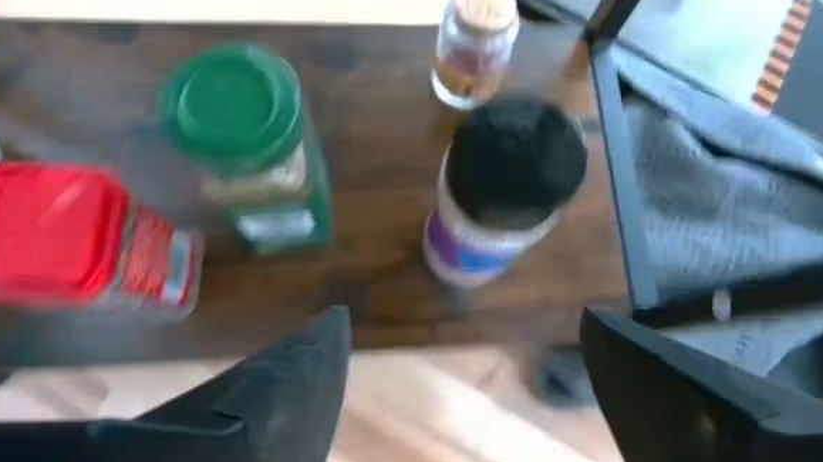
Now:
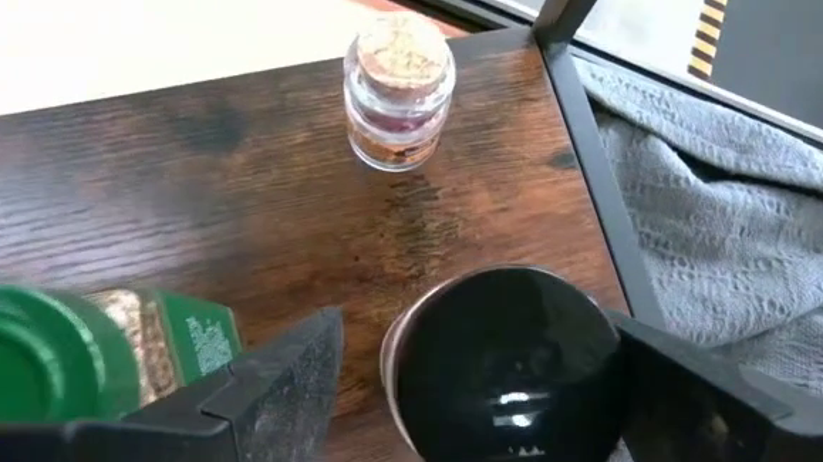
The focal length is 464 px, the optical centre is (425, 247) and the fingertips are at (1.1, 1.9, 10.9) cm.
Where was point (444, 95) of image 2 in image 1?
[508, 43]
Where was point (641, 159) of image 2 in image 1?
[659, 134]
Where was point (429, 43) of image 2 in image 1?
out of view
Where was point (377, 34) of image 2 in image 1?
out of view
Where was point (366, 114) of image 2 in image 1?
[451, 46]
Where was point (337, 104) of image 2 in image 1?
[429, 54]
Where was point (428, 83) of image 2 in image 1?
[499, 28]
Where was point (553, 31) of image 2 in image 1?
[600, 31]
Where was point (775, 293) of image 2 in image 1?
[755, 246]
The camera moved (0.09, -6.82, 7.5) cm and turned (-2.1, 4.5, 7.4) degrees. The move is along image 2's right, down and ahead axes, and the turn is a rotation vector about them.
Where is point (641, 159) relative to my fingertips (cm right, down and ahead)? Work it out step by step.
In image 1: (659, 134)
Lens distortion: small
Corrected for the turn = (659, 134) rotated by (2.1, -4.5, -7.4) degrees = (600, 94)
Shift in y = 94 − 159 = -65 px
Pixels from centre = 94 − 247 = -153 px
Depth = (focal length × move down − pixels from centre × move ahead) ÷ shift = (464 × (-6.82) − (-153) × 7.5) ÷ (-65) = (-3164.48 − (-1147.5)) ÷ (-65) = -2016.98 ÷ (-65) = 31.0 cm
Right of the camera = (x − centre x) × depth ÷ focal length = (641 − 425) × 31.0 ÷ 464 = 14.4 cm
Down from the camera = (y − centre y) × depth ÷ focal length = (159 − 247) × 31.0 ÷ 464 = -5.9 cm
From the fingertips = (right, down, depth) − fingertips = (14.4, -5.9, 31.0) − (1.1, 1.9, 10.9) = (13.3, -7.8, 20.1) cm
Between the fingers? no
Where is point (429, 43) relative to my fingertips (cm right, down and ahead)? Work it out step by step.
In image 1: out of view, so can't triangulate
Depth ≈ 15.5 cm
Right of the camera = (x − centre x) × depth ÷ focal length = (429 − 425) × 15.5 ÷ 464 = 0.1 cm
Down from the camera = (y − centre y) × depth ÷ focal length = (43 − 247) × 15.5 ÷ 464 = -6.8 cm
From the fingertips = (right, down, depth) − fingertips = (0.1, -6.8, 15.5) − (1.1, 1.9, 10.9) = (-1.0, -8.7, 4.6) cm
Between the fingers? no
